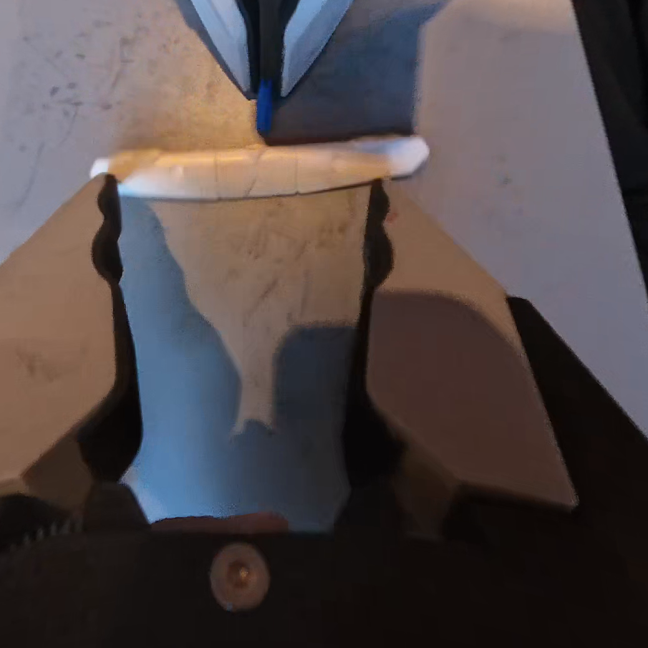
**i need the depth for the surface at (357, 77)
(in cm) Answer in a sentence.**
The surface at (357, 77) lies at roughly 14.6 cm from the camera.

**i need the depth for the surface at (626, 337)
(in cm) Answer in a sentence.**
The surface at (626, 337) lies at roughly 16.7 cm from the camera.

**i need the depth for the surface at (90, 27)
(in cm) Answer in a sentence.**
The surface at (90, 27) lies at roughly 13.7 cm from the camera.

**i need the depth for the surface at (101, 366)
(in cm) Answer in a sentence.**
The surface at (101, 366) lies at roughly 7.5 cm from the camera.

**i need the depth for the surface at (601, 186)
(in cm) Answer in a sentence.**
The surface at (601, 186) lies at roughly 15.8 cm from the camera.

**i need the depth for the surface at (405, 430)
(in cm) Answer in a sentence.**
The surface at (405, 430) lies at roughly 7.4 cm from the camera.

